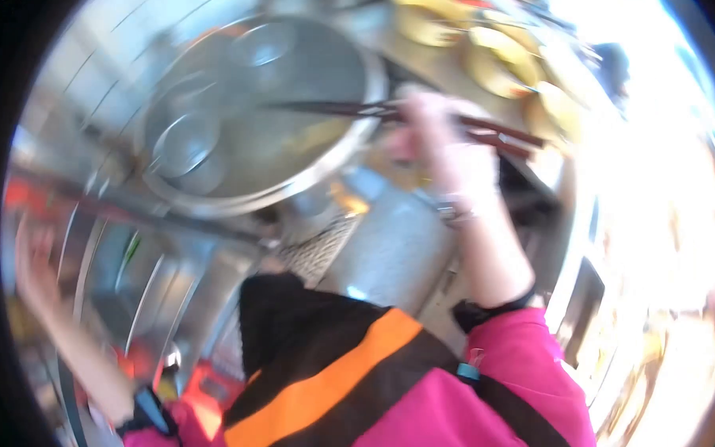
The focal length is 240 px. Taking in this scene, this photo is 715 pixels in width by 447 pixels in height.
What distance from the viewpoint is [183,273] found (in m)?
0.529

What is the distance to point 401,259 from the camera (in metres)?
1.261

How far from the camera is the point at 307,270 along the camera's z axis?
3.757ft

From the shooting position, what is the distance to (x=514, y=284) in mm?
230

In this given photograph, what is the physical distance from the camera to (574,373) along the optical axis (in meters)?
0.397

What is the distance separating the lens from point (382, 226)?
4.378ft

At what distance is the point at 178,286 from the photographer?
518 millimetres

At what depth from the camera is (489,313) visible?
0.265 meters

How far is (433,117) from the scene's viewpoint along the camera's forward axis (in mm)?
166
